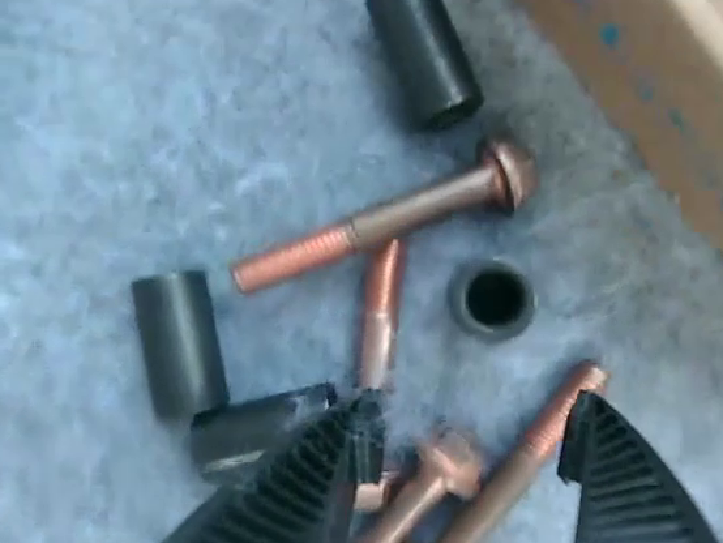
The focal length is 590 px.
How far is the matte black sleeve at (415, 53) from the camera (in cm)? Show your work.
Actual span: about 1.8 cm
Opposite edges: (387, 65), (458, 37)
Span in the image = sqrt((458 - 387)^2 + (65 - 37)^2) = 76 px
Depth = focal length * actual span / span in the image = 590 * 1.8 / 76 = 14.0 cm
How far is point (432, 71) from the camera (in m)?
0.136
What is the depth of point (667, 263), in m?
0.151
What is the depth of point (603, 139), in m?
0.151
